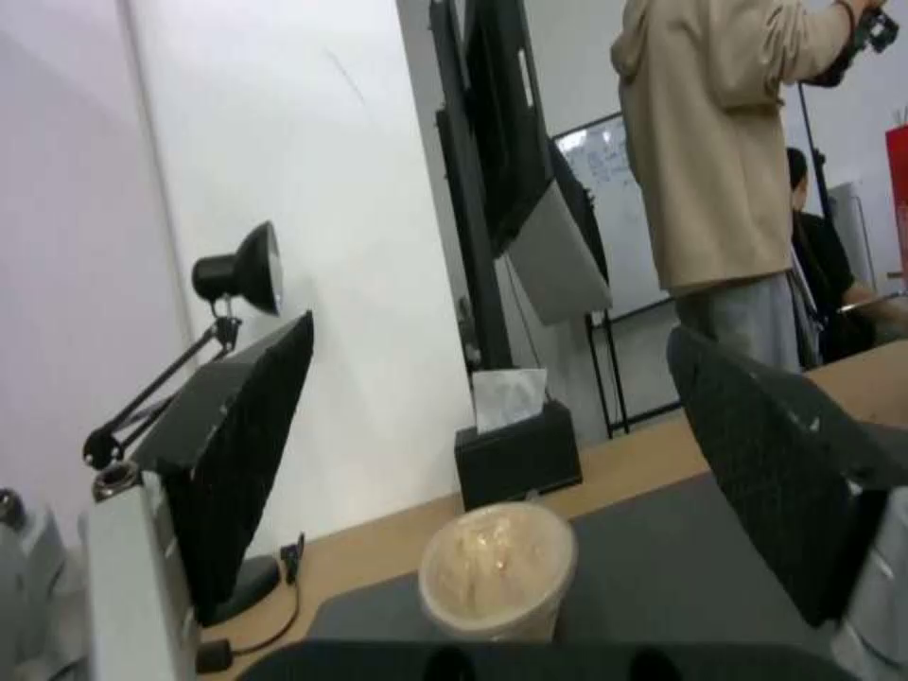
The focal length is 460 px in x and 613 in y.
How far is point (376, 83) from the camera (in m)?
0.946
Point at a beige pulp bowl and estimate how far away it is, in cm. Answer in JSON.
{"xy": [497, 570], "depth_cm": 50.0}
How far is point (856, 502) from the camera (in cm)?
7.1
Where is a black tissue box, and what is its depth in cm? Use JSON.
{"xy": [525, 457], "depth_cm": 74.6}
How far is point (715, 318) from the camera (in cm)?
131.9
